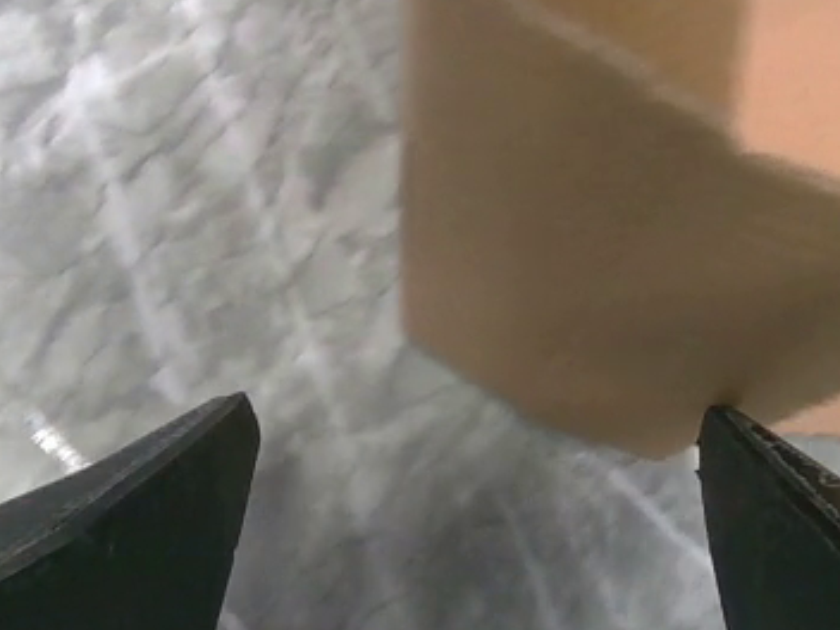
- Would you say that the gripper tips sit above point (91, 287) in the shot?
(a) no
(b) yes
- a
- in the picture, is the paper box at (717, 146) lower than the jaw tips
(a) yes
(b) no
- b
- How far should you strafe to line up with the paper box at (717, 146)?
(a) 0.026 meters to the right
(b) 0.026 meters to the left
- a
